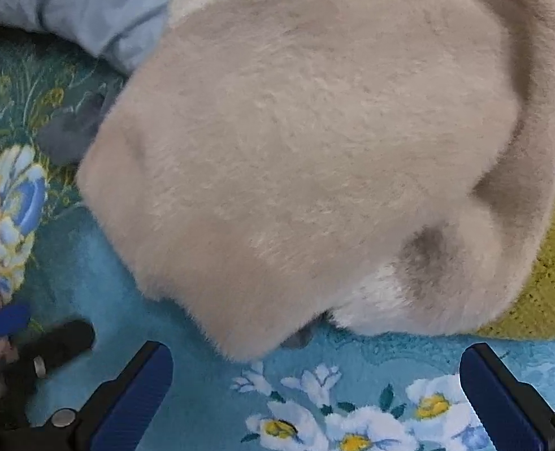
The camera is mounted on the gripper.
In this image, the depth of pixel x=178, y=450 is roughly 22.2 centimeters.
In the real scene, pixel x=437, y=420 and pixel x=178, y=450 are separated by 21.0 centimeters, point to point.
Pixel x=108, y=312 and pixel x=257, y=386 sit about 13.2 centimeters from each other.
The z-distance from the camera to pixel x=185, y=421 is 23.0 centimeters.
